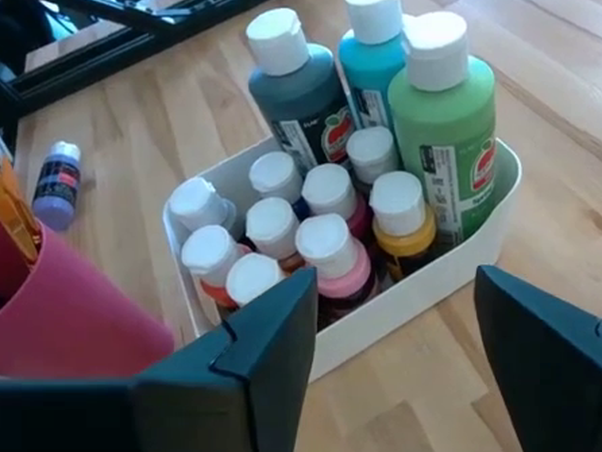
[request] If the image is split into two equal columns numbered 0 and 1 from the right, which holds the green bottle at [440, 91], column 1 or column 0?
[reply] Column 0
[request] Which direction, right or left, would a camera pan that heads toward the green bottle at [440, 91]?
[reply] Right
